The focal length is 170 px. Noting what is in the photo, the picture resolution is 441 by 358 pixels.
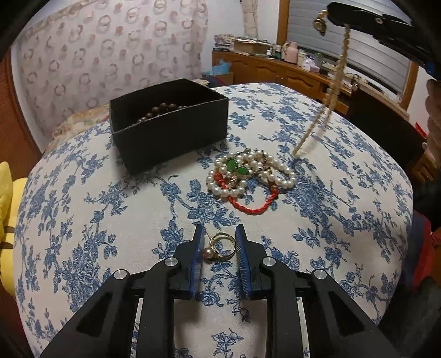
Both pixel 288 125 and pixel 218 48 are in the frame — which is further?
pixel 218 48

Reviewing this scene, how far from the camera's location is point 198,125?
0.172 meters

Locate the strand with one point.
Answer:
(338,74)

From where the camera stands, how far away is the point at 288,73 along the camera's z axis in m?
1.113

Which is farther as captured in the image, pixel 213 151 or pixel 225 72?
pixel 225 72

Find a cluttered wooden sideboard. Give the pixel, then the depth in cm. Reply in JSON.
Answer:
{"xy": [289, 68], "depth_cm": 107.6}

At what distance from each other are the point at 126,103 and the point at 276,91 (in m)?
0.346

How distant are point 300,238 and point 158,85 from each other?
0.898ft

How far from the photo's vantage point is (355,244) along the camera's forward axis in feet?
0.393

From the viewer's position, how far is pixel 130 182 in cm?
16.2

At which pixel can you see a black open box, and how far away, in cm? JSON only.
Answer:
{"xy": [171, 132], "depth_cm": 15.9}

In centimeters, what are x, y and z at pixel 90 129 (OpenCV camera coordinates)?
(-25.2, -11.3, 24.3)

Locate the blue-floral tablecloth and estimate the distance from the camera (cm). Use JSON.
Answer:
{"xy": [96, 220], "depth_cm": 13.1}

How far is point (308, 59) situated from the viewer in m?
1.001

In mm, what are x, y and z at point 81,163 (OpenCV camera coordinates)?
(-201, -35, 183)

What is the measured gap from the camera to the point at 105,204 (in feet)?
0.469

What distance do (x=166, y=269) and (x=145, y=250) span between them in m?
0.061

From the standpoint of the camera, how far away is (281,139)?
0.218 meters

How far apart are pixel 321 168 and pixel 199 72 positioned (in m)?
2.219

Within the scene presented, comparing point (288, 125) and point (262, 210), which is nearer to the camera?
point (262, 210)

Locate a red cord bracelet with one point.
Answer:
(256, 211)

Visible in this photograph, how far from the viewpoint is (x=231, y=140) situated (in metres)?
0.210

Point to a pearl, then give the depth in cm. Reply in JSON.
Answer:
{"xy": [222, 246], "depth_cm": 12.4}
